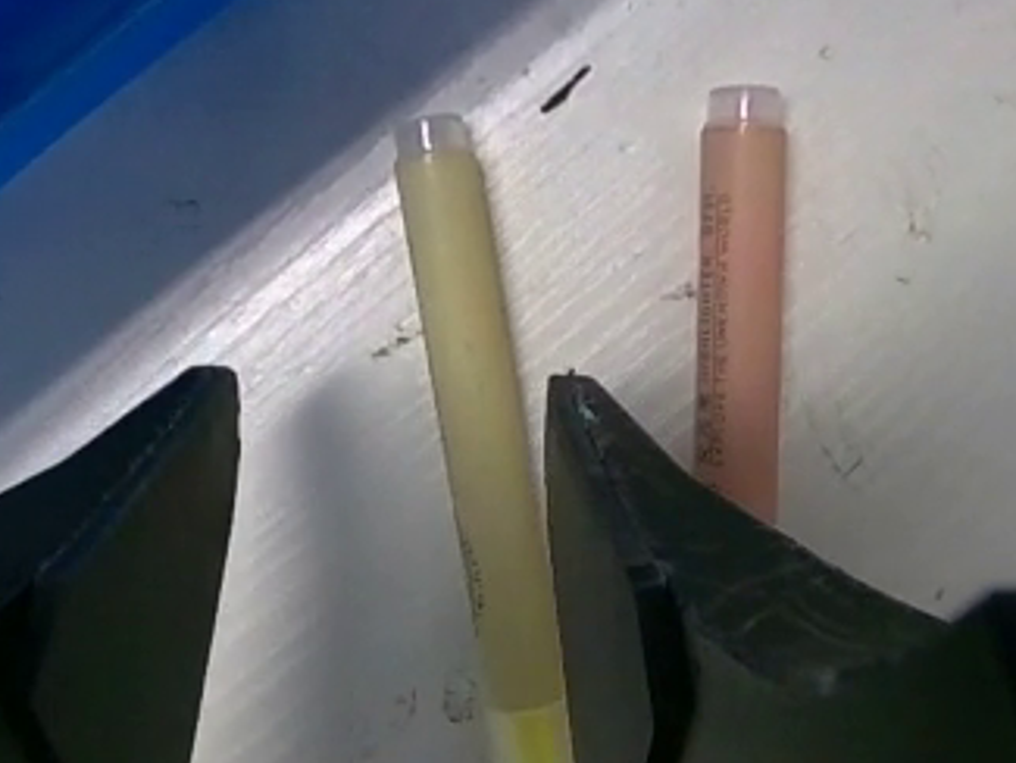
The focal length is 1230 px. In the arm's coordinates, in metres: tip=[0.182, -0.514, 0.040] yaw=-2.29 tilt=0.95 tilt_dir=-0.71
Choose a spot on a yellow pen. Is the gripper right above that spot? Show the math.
Yellow pen: pixel (442, 195)
Where the gripper would land: (398, 391)
Offset right in the image ≈ 0.007 m
Offset up in the image ≈ 0.027 m
Image right, in the arm's axes = (cos(yaw), sin(yaw)) = (cos(-2.29), sin(-2.29)) = (-0.659, -0.752)
Image up, in the arm's axes = (-sin(yaw), cos(yaw)) = (0.752, -0.659)
Move = offset right × image right + offset up × image up = 0.007 × (-0.659, -0.752) + 0.027 × (0.752, -0.659) = (0.016, -0.023) m
Goal = tip + move = (0.182, -0.514) + (0.016, -0.023) = (0.198, -0.537) m
Length of the move = √(0.016² + (-0.023)²) = 0.028 m
Lined up (within 0.02 m)? 0.028 ≥ 0.02, so no
